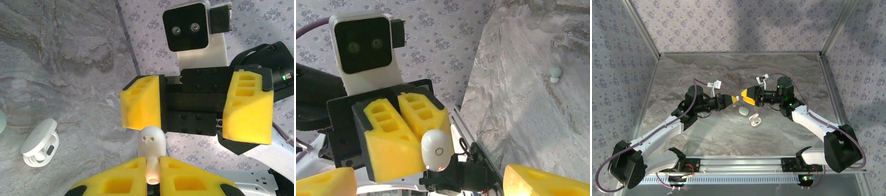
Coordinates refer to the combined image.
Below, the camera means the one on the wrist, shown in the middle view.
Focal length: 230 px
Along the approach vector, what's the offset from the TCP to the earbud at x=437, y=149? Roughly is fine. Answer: 0.02m
